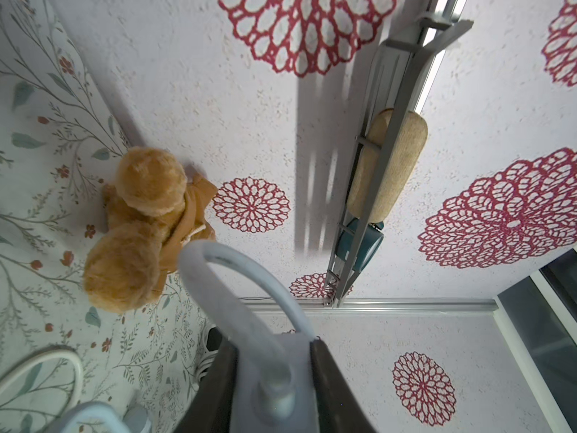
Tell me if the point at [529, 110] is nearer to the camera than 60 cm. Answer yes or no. Yes
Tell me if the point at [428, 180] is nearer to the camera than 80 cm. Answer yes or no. Yes
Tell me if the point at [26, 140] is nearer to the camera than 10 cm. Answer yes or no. No
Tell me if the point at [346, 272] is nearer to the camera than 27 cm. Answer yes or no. No
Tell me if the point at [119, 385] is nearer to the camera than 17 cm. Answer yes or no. No
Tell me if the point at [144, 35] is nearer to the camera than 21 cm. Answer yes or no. No
